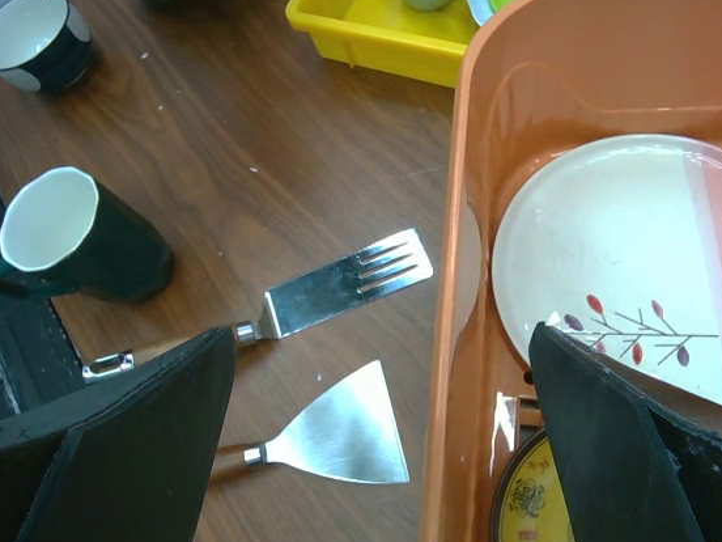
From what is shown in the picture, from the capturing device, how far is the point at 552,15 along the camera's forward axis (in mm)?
283

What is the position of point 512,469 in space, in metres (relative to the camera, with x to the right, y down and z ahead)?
(0.090, 0.118, 0.301)

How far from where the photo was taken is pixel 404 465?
362mm

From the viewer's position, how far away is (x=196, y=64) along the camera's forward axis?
0.570 metres

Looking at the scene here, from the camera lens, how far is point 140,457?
9.5cm

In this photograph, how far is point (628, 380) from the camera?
0.096 m

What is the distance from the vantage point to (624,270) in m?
0.340

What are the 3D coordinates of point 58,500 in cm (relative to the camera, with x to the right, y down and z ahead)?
(-4.2, 3.2, 7.2)

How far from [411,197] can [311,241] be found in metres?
0.094

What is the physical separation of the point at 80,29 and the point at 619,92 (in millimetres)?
553

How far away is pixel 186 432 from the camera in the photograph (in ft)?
0.379

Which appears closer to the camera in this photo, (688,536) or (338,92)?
(688,536)

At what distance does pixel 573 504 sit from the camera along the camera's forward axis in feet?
0.373

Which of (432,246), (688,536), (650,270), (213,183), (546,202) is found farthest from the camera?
(213,183)

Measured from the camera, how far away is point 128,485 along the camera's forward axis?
0.297 ft

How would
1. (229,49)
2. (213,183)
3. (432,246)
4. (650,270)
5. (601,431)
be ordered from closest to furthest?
(601,431) < (650,270) < (432,246) < (213,183) < (229,49)

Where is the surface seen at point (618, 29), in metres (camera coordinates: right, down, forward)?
(0.150, -0.141, 0.292)

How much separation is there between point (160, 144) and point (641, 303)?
46.9cm

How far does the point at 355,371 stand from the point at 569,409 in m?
0.290

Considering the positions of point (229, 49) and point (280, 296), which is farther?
point (229, 49)

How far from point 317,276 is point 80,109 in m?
0.370

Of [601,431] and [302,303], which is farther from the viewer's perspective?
[302,303]

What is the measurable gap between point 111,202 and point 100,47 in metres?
0.341
